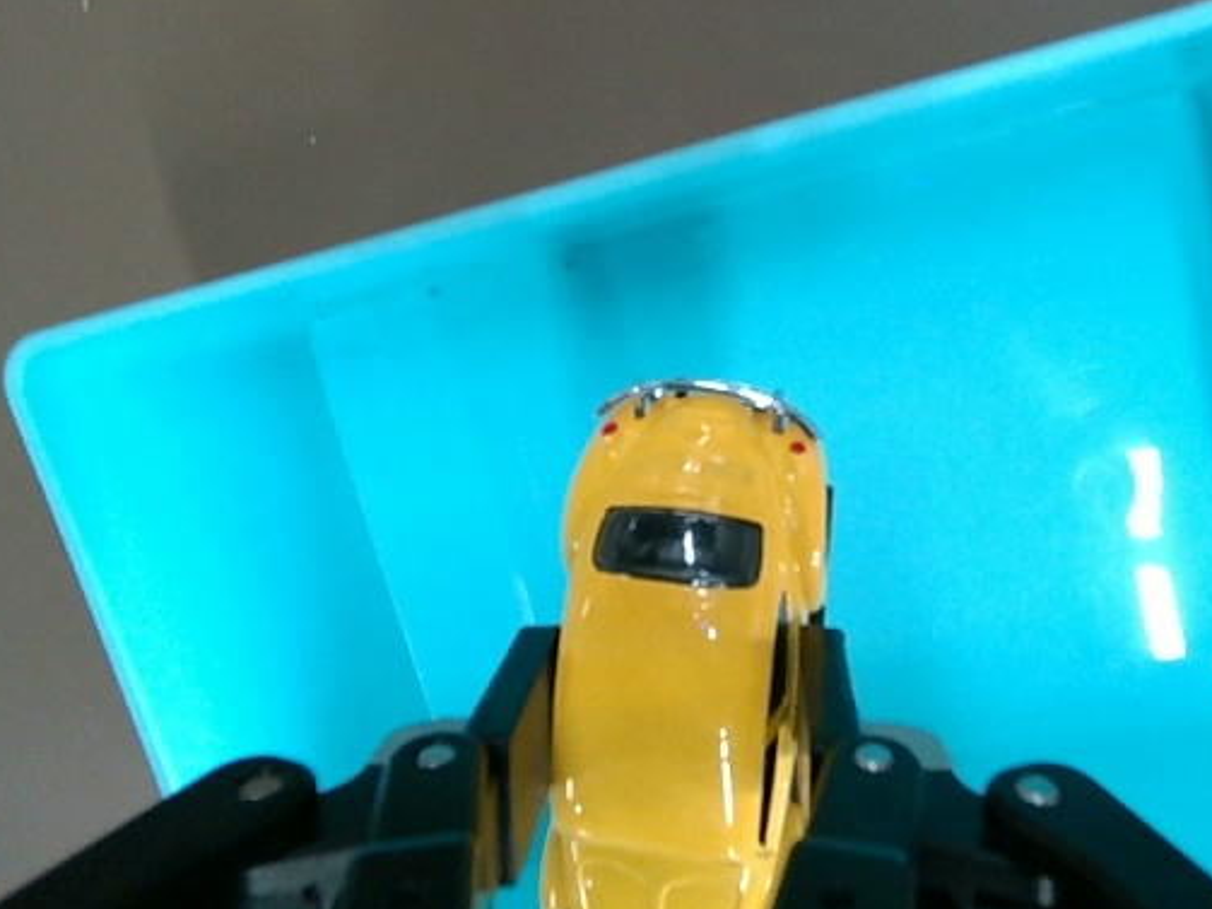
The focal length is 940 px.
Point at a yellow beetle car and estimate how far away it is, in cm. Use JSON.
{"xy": [699, 497], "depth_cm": 14.8}
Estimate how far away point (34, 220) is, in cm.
33.7
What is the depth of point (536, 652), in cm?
14.7
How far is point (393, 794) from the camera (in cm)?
10.9
